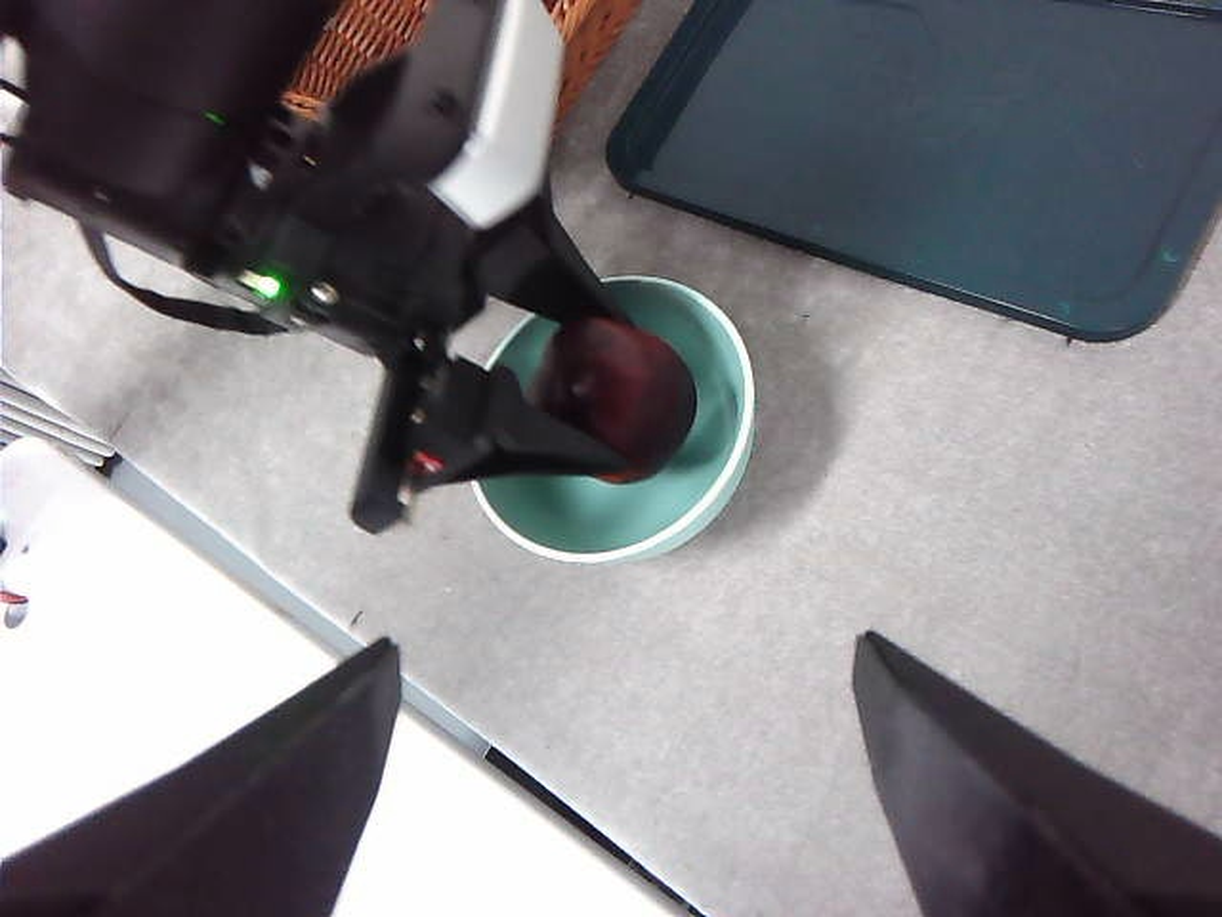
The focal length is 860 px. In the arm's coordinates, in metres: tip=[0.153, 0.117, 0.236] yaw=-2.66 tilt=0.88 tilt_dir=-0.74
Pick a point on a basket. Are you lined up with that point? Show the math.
Basket: pixel (590, 29)
Spot straight below the gripper: (862, 783)
Gap right in the image ≈ -0.089 m
Gap up in the image ≈ 0.359 m
Image right, in the arm's axes = (cos(yaw), sin(yaw)) = (cos(-2.66), sin(-2.66)) = (-0.886, -0.463)
Image up, in the arm's axes = (-sin(yaw), cos(yaw)) = (0.463, -0.886)
Move = gap right × image right + gap up × image up = -0.089 × (-0.886, -0.463) + 0.359 × (0.463, -0.886) = (0.245, -0.277) m
Goal = tip + move = (0.153, 0.117) + (0.245, -0.277) = (0.398, -0.160) m
Distance to move = √(0.245² + (-0.277)²) = 0.370 m
Lined up (within 0.02 m)? 0.370 ≥ 0.02, so no
